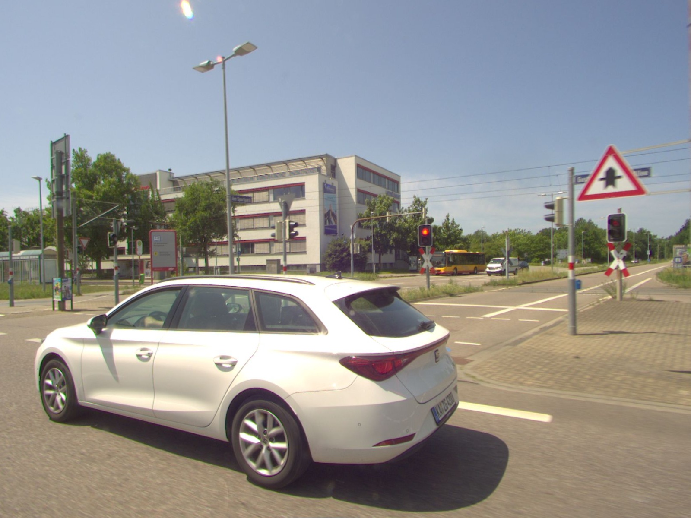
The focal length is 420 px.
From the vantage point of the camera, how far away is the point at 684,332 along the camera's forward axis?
961cm

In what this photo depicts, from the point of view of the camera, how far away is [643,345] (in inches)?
324

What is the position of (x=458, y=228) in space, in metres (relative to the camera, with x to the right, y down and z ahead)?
(17.77, -4.67, 68.82)

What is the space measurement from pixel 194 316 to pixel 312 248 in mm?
47681

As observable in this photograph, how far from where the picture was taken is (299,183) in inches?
2041

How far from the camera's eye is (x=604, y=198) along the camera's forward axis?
240 inches

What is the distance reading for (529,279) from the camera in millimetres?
31303

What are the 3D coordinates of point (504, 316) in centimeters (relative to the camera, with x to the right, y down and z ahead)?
(474, 165, 1298)

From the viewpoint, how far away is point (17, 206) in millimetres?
58762

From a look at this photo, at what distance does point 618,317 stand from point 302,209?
4240cm

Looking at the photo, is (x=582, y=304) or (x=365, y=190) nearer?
(x=582, y=304)

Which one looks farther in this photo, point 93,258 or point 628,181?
point 93,258

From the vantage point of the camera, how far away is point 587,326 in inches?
417

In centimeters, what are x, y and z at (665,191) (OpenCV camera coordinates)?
(404, -82, 562)

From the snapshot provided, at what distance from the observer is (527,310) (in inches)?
564

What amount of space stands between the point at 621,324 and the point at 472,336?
414 cm

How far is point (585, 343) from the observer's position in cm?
851

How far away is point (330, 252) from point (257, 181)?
14.0 metres

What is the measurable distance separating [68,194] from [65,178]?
2.66 feet

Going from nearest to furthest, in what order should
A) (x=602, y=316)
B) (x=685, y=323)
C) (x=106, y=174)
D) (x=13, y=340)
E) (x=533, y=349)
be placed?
(x=533, y=349)
(x=13, y=340)
(x=685, y=323)
(x=602, y=316)
(x=106, y=174)

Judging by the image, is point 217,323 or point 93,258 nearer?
point 217,323

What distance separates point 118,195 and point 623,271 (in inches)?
2009

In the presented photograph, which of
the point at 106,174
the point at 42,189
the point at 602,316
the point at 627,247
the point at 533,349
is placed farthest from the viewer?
the point at 106,174
